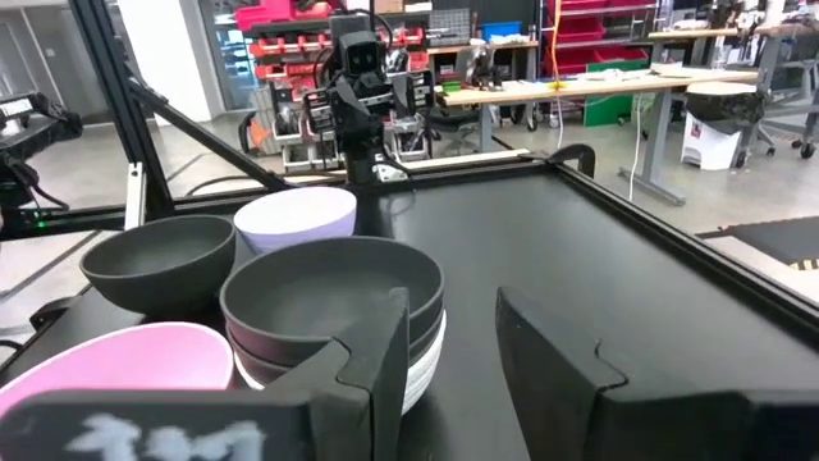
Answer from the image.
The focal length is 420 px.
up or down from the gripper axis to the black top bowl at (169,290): Down
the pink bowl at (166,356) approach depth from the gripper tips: 165 mm
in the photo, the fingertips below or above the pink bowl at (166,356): Above
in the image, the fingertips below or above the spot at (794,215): Below
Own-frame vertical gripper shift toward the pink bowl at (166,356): Down
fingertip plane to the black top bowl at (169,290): 258 mm
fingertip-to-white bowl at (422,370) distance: 170 mm
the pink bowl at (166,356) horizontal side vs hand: Left
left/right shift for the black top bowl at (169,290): 246 mm to the left
